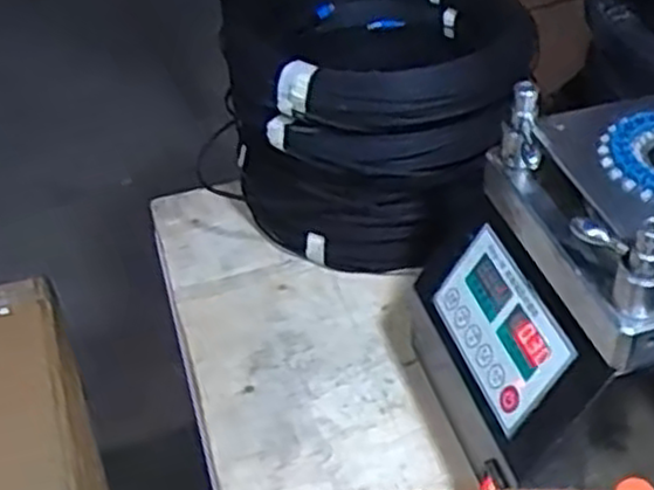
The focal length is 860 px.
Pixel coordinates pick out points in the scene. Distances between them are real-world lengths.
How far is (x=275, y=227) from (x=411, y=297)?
17.2 cm

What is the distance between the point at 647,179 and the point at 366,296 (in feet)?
1.310

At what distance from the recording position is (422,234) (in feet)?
2.930

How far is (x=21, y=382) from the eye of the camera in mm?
1110

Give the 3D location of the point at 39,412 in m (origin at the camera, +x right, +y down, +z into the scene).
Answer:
(-0.351, 0.205, 1.116)

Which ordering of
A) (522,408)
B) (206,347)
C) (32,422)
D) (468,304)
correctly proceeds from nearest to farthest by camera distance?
1. (522,408)
2. (468,304)
3. (206,347)
4. (32,422)

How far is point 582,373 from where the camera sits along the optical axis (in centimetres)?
58.5

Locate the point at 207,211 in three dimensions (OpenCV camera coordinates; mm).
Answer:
(-136, -40, 1012)

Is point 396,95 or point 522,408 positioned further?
point 396,95

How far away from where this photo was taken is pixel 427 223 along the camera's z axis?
0.883 meters

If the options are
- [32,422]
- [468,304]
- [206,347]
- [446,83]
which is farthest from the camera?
[32,422]

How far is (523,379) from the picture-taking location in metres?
0.631

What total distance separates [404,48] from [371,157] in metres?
0.278

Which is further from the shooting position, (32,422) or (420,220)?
(32,422)

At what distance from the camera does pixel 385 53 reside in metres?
1.047

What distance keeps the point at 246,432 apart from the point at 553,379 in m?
0.317

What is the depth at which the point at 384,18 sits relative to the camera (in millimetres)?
1026

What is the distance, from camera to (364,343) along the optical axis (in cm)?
85.6

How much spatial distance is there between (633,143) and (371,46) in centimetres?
49.5

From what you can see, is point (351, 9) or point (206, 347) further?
point (351, 9)

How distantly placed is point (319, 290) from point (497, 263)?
282mm

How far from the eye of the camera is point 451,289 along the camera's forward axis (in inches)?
28.06

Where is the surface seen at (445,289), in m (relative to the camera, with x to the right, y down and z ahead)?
(0.100, 0.037, 0.717)
